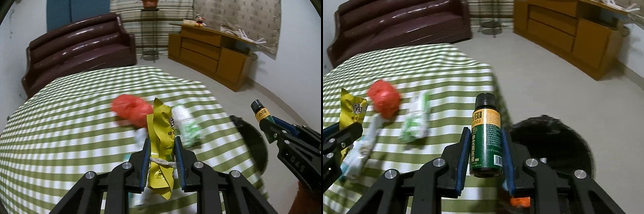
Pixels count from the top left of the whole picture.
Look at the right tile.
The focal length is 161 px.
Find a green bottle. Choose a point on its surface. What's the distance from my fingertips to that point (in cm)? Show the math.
Where the fingertips would meet: pixel (487, 138), depth ≈ 12.9 cm
Green bottle: pixel (486, 138), depth ≈ 10.5 cm
Ahead = object depth − fingertip depth = 10.5 − 12.9 = -2.4 cm
Right of the fingertips ≈ -0.1 cm
Down from the fingertips ≈ -0.7 cm
Distance = √(ahead² + right² + down²) = √((-2.4)² + (-0.1)² + (-0.7)²) = 2.5 cm
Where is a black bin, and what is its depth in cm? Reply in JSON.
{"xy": [559, 146], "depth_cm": 33.2}
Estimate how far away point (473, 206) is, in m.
0.12
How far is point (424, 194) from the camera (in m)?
0.05
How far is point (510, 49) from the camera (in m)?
1.71
